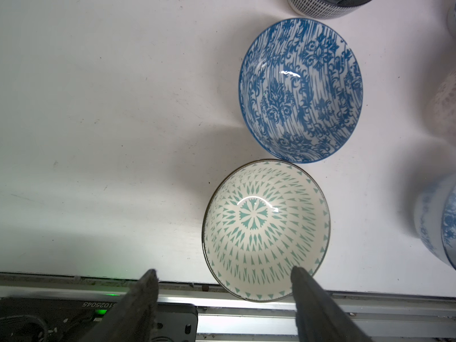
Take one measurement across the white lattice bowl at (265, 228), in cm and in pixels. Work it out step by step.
Physical size: about 11.7 cm
Edge pixels: (245, 299), (287, 162)
Apparent size = sqrt((287 - 245)^2 + (299 - 162)^2) = 143 px
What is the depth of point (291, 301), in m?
0.237
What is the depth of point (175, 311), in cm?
20.7
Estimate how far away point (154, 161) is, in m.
0.205
